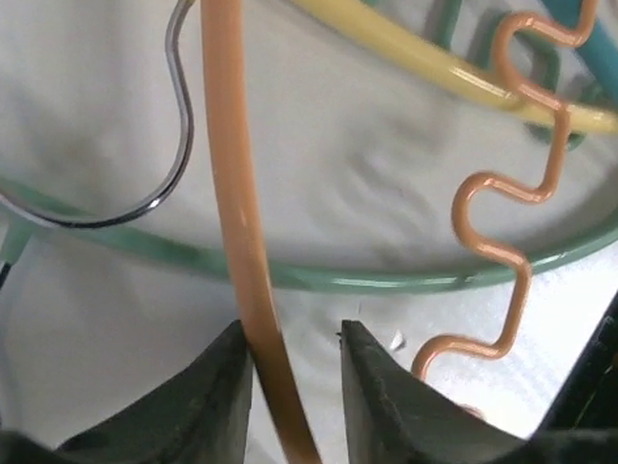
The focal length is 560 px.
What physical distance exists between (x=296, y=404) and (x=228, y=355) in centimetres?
2.7

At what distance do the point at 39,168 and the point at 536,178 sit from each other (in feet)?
0.527

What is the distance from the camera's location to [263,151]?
0.156m

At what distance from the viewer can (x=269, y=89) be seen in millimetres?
157

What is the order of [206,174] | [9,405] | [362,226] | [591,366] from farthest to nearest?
[591,366] → [362,226] → [206,174] → [9,405]

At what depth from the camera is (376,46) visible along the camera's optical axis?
0.516ft

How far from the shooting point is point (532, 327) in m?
0.201

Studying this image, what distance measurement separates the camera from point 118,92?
0.457ft

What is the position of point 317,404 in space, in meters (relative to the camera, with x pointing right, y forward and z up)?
(0.002, 0.163, -0.051)

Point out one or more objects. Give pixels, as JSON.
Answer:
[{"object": "green hanger", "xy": [331, 275]}, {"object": "metal hook", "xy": [96, 223]}, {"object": "orange hanger", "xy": [229, 144]}]

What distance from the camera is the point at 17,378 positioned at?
0.128 meters

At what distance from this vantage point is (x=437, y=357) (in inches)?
7.19

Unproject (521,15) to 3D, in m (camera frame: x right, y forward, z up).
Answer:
(0.060, 0.164, 0.061)

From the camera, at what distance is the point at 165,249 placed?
139 mm

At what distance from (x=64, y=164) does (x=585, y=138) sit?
0.181 metres

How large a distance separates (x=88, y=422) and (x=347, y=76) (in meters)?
0.118

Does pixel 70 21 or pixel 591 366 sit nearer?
pixel 70 21

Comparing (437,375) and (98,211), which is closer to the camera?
(98,211)
